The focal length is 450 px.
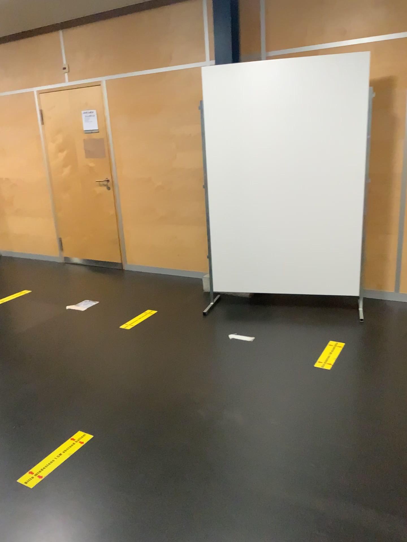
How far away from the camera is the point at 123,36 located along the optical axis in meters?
4.45

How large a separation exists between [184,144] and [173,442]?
307cm

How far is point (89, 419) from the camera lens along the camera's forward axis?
2428 mm

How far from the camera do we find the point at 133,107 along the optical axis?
4648mm

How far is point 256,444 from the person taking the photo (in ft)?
7.11

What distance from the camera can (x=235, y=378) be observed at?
2.77 metres

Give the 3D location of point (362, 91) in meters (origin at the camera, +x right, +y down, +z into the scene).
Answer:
(1.14, -1.24, 3.20)

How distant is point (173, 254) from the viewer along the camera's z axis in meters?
4.86

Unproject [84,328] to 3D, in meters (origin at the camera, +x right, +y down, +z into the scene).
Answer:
(-0.95, 0.51, 3.63)

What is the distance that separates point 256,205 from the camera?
143 inches

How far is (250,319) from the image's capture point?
3.61 m

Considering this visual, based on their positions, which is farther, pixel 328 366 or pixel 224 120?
pixel 224 120

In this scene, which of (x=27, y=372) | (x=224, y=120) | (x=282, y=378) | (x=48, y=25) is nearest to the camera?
(x=282, y=378)

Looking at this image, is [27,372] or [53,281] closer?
[27,372]

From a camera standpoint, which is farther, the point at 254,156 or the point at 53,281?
the point at 53,281

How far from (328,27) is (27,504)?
3.73 meters

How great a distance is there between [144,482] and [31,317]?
2.38 meters

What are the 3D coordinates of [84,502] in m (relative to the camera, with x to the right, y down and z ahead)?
(-0.49, 0.99, 1.88)

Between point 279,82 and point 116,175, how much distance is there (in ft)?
7.43

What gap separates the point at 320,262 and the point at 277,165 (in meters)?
0.85

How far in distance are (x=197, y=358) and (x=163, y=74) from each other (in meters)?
2.82

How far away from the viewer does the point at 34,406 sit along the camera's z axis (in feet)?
8.48

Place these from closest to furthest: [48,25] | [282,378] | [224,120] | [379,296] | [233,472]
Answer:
[233,472] < [282,378] < [224,120] < [379,296] < [48,25]
